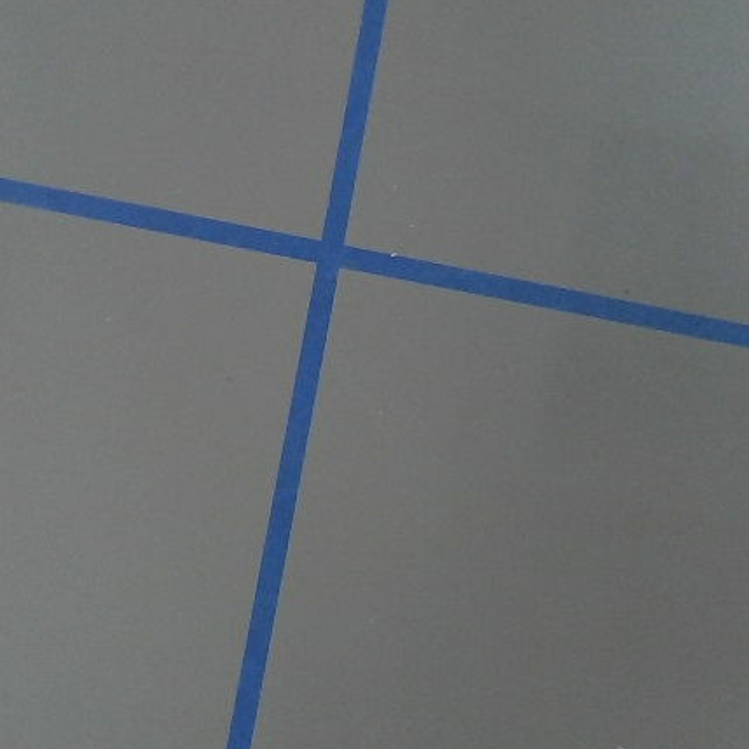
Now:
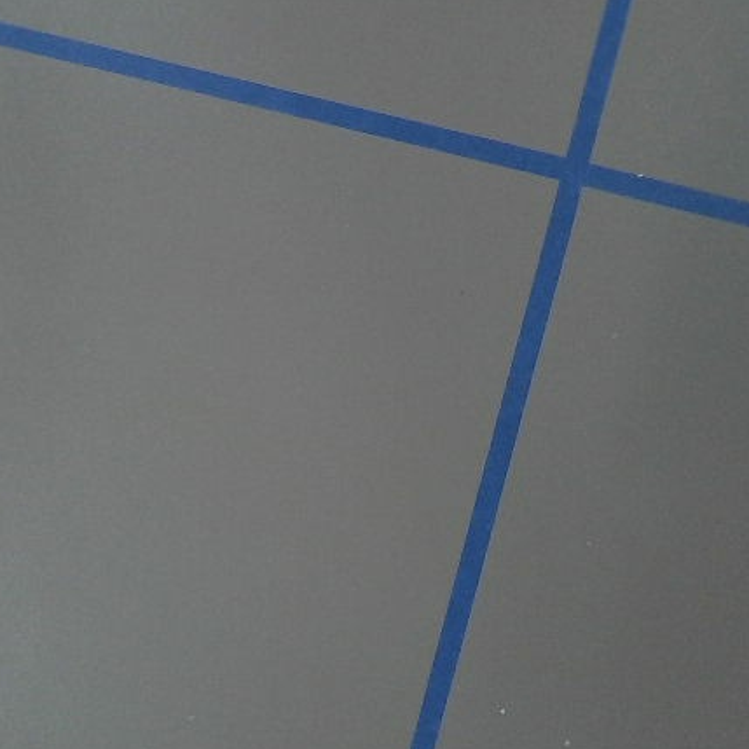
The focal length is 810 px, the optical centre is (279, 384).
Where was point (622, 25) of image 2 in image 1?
[365, 113]
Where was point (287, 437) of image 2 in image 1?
[65, 532]
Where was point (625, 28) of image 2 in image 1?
[369, 116]
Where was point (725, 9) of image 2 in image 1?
[459, 96]
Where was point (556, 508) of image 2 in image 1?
[337, 582]
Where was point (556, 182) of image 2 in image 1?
[314, 265]
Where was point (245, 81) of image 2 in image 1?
[1, 178]
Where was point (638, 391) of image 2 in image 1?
[407, 461]
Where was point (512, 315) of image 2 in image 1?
[281, 395]
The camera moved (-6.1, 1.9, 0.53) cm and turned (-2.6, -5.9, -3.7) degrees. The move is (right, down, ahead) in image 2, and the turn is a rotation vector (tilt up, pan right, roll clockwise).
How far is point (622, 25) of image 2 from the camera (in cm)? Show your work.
Same point in image 1: (365, 113)
Lens distortion: small
With the camera's turn undone = (365, 113) rotated by (2.6, 5.9, 3.7) degrees = (472, 75)
Disparity in x = 472 - 622 = -150 px
Pixels from centre = 472 - 279 = 193 px
Depth = (focal length * move right - pixels from centre * move ahead) / disparity = (810 * (-6.1) - 193 * 0.53) / (-150) = (-4941 - 102.29) / (-150) = -5043.29 / (-150) = 33.6 cm
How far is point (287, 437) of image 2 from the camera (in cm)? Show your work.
Same point in image 1: (65, 532)
Lens distortion: small
With the camera's turn undone = (65, 532) rotated by (2.6, 5.9, 3.7) degrees = (146, 480)
Disparity in x = 146 - 287 = -141 px
Pixels from centre = 146 - 279 = -133 px
Depth = (focal length * move right - pixels from centre * move ahead) / disparity = (810 * (-6.1) - (-133) * 0.53) / (-141) = (-4941 - (-70.49)) / (-141) = -4870.51 / (-141) = 34.5 cm
